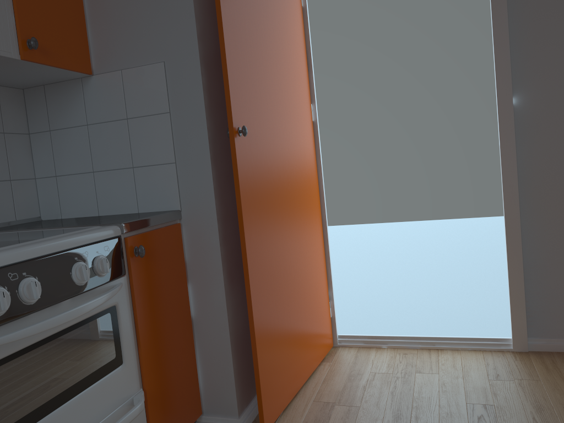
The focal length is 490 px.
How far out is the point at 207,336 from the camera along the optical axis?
1858 millimetres

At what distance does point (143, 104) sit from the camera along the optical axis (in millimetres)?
1837

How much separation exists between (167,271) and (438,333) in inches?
185

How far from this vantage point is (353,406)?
1.96 m

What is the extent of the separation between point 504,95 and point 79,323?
2013mm

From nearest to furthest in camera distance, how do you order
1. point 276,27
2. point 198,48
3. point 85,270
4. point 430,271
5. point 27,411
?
point 27,411, point 85,270, point 198,48, point 276,27, point 430,271

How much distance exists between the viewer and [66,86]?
6.37ft

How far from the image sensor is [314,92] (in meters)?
2.52

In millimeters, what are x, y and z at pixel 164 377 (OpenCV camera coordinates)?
(-348, 579, 1653)

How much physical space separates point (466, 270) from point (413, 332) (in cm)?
318

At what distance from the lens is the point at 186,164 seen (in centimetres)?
181

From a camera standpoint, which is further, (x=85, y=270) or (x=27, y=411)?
(x=85, y=270)

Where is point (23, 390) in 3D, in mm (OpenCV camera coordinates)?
(-557, 422, 1114)

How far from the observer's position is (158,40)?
5.89 ft

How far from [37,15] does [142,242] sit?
2.78ft

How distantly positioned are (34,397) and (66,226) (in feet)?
1.98

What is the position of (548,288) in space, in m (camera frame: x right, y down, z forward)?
(1.31, 0.38, 2.28)

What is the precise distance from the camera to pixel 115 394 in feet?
4.63

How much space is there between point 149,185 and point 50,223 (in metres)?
0.38

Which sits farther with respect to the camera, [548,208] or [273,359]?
[548,208]

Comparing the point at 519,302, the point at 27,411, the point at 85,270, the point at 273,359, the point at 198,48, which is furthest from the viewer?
the point at 519,302

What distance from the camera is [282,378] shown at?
1970 mm

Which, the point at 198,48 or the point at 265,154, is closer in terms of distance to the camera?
the point at 198,48
